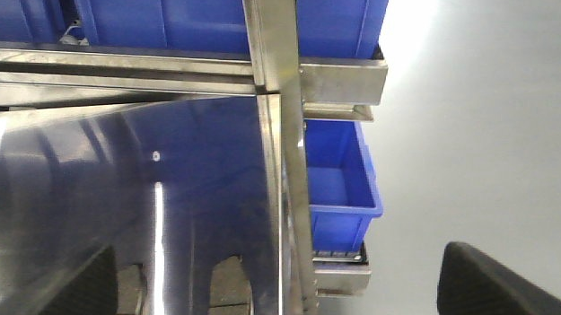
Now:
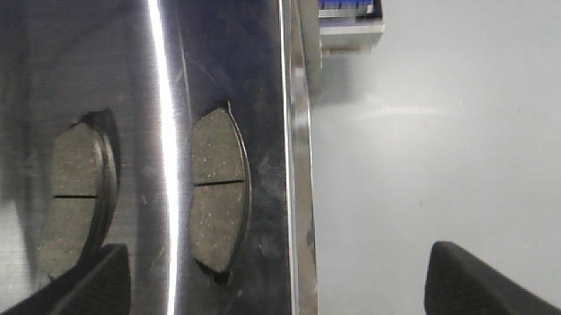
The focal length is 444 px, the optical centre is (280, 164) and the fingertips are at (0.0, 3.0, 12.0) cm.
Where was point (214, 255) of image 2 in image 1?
out of view
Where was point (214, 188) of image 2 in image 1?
[224, 309]
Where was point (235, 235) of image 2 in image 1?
out of view
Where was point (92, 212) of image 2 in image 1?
out of view
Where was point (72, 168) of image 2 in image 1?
[120, 294]
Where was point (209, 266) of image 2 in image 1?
out of view
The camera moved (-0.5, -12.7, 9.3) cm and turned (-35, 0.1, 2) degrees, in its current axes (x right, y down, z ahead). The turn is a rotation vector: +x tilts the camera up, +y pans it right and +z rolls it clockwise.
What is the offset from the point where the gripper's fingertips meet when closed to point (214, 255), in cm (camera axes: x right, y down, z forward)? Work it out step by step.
In image 1: out of view, so can't triangulate
Estimated depth: about 27.0 cm
Right of the camera = (x - centre x) * depth / focal length = (214 - 280) * 27.0 / 444 = -4.0 cm
Down from the camera = (y - centre y) * depth / focal length = (255 - 164) * 27.0 / 444 = 5.5 cm
From the fingertips = (right, down, depth) - fingertips = (-4.0, 5.5, 27.0) - (0.0, 3.0, 12.0) = (-4.0, 2.5, 15.0) cm
Would the fingertips close on that exact spot? no
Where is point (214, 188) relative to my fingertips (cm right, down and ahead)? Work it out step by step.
In image 1: (224, 309)
Lens distortion: small
Without the rotation = (224, 309) rotated by (35, -0.1, -2) degrees = (224, 31)
Parallax in y = 31 - 188 = -157 px
Pixels from centre = 31 - 164 = -133 px
Depth = (focal length * move down - pixels from centre * move ahead) / parallax = (444 * (-12.7) - (-133) * 9.3) / (-157) = (-5638.8 - (-1236.9)) / (-157) = -4401.9 / (-157) = 28.0 cm
Right of the camera = (x - centre x) * depth / focal length = (214 - 280) * 28.0 / 444 = -4.2 cm
Down from the camera = (y - centre y) * depth / focal length = (188 - 164) * 28.0 / 444 = 1.5 cm
From the fingertips = (right, down, depth) - fingertips = (-4.2, 1.5, 28.0) - (0.0, 3.0, 12.0) = (-4.2, -1.5, 16.0) cm
Would the fingertips close on that exact spot? no
